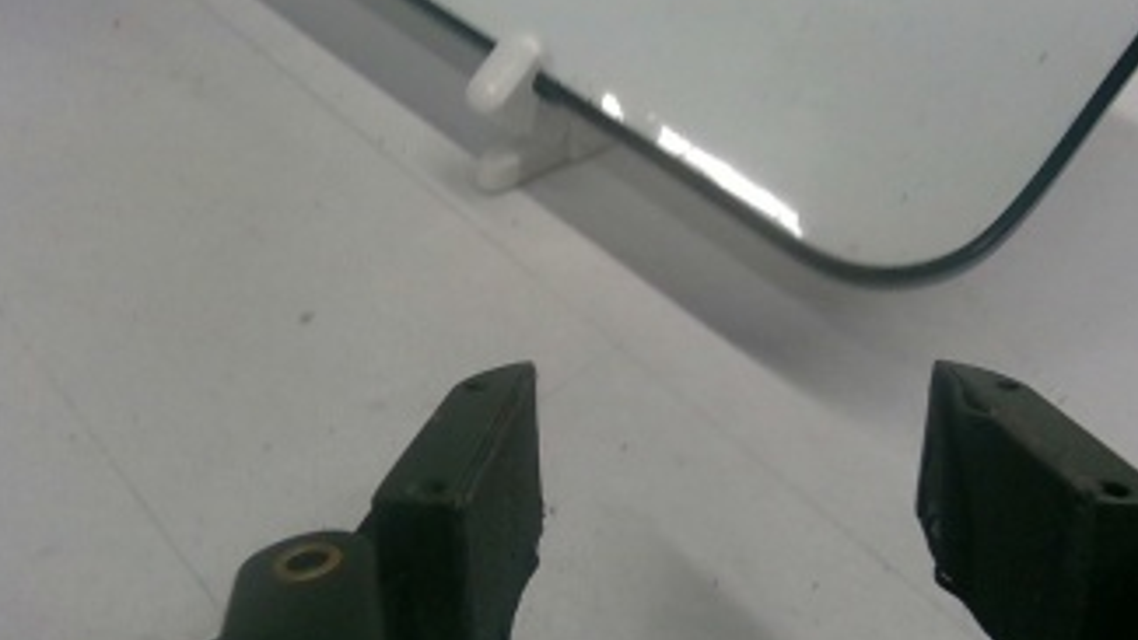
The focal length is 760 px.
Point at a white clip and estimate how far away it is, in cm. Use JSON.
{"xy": [554, 141], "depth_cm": 20.4}
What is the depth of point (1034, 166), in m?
0.15
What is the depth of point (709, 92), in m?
0.17
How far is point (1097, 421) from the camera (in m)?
0.18
